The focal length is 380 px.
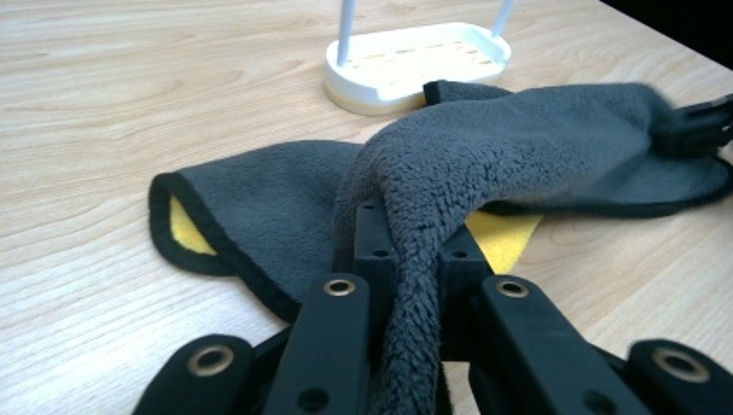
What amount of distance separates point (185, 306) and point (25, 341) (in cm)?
5.9

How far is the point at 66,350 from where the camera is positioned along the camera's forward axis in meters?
0.149

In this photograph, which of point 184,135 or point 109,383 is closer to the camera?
point 109,383

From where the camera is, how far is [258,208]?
0.634 ft

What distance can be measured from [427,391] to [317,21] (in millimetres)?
355

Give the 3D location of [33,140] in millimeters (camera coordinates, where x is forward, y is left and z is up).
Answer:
(213, 190, 38)

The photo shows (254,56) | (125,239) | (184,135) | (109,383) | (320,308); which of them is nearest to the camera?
(320,308)

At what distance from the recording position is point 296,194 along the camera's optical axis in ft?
0.663

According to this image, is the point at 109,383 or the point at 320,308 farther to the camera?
the point at 109,383

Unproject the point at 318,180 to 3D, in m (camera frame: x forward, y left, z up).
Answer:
(0.206, 0.026, 0.015)

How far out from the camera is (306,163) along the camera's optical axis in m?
0.211

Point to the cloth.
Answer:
(517,146)

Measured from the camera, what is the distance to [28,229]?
7.03 inches

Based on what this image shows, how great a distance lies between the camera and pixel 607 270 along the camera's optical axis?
0.217m

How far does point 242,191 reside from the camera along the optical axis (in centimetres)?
19.7

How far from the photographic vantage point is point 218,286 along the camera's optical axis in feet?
0.574

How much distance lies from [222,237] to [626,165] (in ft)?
0.834

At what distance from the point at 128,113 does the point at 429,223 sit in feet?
0.759
